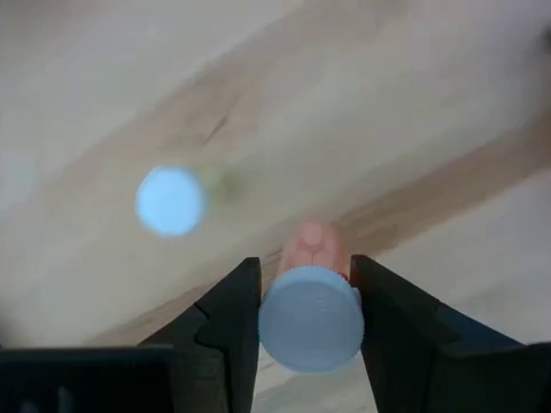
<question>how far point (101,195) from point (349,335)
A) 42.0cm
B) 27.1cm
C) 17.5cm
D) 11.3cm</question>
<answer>C)</answer>
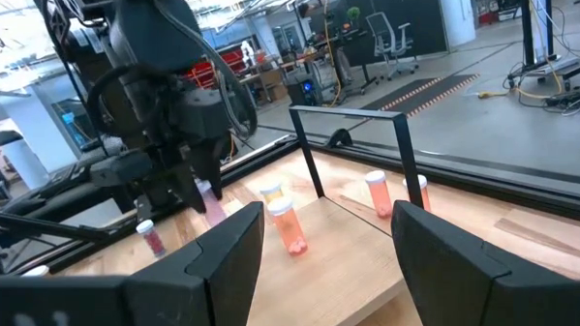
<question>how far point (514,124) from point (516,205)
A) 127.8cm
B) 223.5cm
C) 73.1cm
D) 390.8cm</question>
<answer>B)</answer>
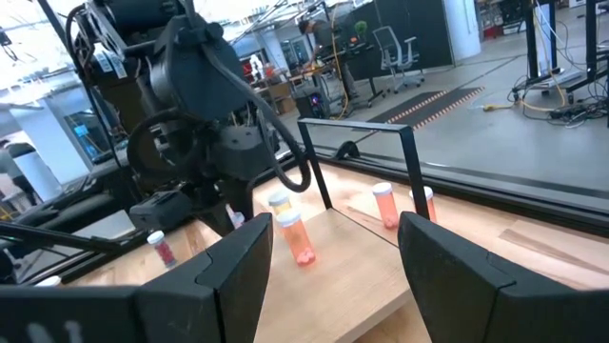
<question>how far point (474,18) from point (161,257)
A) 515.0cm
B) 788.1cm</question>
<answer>A)</answer>
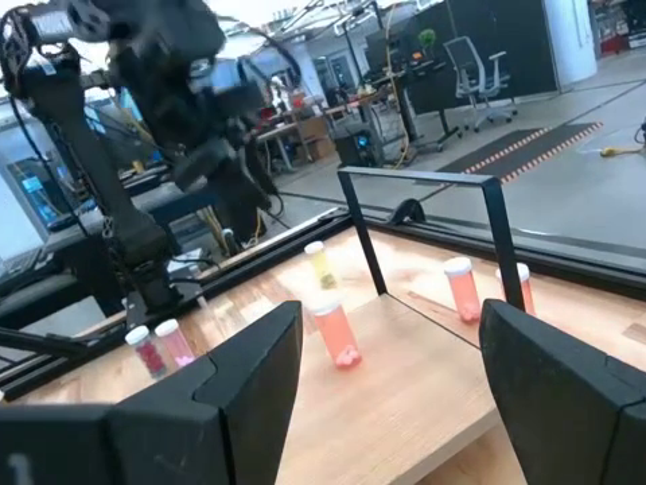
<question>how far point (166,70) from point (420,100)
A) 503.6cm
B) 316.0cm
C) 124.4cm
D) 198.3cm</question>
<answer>A)</answer>
